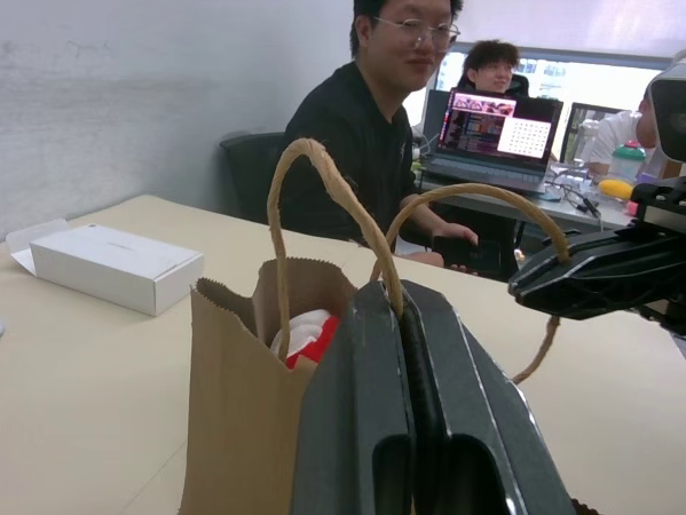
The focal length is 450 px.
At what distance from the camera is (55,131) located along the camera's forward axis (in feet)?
2.47

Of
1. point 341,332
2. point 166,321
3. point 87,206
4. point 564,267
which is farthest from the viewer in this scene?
point 87,206

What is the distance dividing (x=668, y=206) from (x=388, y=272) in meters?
0.17

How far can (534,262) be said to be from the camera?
0.629 feet

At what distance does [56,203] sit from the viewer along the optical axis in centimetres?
77.0

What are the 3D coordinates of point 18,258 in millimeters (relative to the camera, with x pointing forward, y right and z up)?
(617, -449, -1)

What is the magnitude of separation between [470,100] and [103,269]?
3.811 ft

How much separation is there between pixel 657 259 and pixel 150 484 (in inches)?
13.74

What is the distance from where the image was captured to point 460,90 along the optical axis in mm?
1363

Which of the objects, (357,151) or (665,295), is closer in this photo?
(665,295)

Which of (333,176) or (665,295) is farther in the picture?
(665,295)

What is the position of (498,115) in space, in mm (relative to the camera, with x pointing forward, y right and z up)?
(1330, 456, 418)

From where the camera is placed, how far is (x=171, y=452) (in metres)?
0.35

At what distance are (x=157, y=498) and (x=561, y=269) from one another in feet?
1.01

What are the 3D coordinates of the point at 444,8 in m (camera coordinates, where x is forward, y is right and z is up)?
(0.849, 0.191, 0.468)

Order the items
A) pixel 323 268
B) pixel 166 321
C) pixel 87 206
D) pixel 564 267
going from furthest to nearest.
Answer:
1. pixel 87 206
2. pixel 166 321
3. pixel 323 268
4. pixel 564 267

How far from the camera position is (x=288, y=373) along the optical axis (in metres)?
0.17

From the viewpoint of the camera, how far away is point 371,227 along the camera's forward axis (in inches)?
3.78

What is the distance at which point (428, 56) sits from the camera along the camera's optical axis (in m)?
0.89

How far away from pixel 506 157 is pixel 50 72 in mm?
1138

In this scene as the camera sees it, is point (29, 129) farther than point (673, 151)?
Yes

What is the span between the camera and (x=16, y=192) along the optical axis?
693mm

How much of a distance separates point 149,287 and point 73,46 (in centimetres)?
51.8
